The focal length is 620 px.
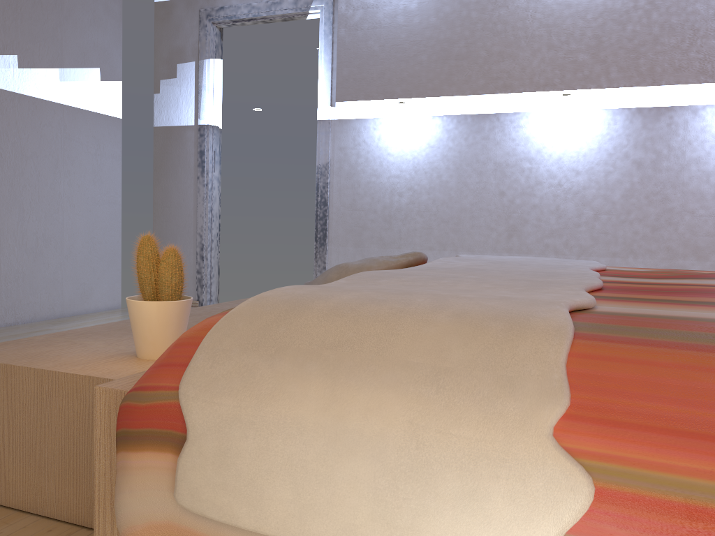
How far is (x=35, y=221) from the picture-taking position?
3632 mm

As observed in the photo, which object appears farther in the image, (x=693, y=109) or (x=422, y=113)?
(x=422, y=113)

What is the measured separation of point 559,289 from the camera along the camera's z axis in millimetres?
1076

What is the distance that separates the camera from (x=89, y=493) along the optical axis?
1213 millimetres

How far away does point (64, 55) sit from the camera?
148 inches

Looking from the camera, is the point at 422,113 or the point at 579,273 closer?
the point at 579,273

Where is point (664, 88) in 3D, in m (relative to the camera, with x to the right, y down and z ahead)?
(1.60, -0.93, 3.22)

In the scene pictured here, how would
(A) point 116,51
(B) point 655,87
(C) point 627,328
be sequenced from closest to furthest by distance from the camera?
(C) point 627,328, (B) point 655,87, (A) point 116,51

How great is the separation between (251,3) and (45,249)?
2101 mm

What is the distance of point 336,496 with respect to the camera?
0.71 m

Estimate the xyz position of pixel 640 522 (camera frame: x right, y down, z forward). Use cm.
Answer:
(28, 25, 61)

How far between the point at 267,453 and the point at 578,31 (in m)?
3.20

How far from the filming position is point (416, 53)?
360cm

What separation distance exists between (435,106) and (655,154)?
128 centimetres

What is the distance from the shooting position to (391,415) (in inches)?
28.0

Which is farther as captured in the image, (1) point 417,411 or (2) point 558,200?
(2) point 558,200

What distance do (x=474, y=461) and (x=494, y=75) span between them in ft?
10.3

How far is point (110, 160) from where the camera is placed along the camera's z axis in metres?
4.16

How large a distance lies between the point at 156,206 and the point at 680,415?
173 inches

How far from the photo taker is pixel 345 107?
394 centimetres

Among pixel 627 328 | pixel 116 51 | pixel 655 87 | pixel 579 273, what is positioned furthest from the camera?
pixel 116 51

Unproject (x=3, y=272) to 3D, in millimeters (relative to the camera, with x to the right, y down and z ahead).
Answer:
(-1973, 25, 3448)

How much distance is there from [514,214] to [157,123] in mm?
2665
